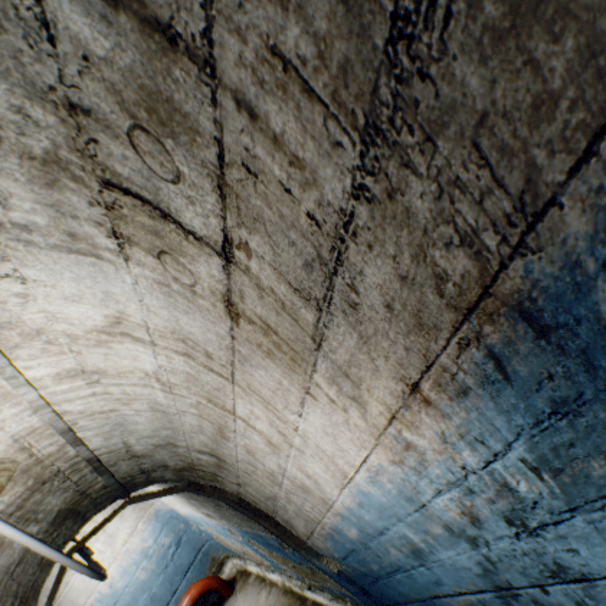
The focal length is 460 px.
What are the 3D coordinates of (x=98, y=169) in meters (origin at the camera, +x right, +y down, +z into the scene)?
(-0.43, -0.27, 0.97)

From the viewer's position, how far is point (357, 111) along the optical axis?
75 cm

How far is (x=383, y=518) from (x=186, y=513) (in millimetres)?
4078

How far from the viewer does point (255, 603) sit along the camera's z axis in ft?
17.7

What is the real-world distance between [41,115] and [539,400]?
1144mm

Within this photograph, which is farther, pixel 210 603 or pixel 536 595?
pixel 210 603

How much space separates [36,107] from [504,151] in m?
0.80

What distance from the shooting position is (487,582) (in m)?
1.98

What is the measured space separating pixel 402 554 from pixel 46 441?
181 cm

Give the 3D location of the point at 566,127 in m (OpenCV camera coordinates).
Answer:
(0.32, -0.21, 0.64)

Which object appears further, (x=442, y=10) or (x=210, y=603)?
(x=210, y=603)

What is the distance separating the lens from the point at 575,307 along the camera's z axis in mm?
814

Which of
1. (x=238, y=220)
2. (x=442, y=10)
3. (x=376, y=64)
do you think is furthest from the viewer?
(x=238, y=220)

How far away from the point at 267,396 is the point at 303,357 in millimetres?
373

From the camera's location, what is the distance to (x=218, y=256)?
113cm

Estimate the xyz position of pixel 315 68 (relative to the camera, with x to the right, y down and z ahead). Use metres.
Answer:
(0.01, -0.33, 0.73)

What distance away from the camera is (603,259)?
2.42ft

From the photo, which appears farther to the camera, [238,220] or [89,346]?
[89,346]

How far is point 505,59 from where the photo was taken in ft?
2.04

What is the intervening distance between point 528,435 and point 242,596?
594 centimetres

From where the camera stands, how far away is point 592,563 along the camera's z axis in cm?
141

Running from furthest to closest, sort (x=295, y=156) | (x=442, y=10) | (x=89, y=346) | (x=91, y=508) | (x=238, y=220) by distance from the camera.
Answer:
(x=91, y=508)
(x=89, y=346)
(x=238, y=220)
(x=295, y=156)
(x=442, y=10)

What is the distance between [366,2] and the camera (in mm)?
643
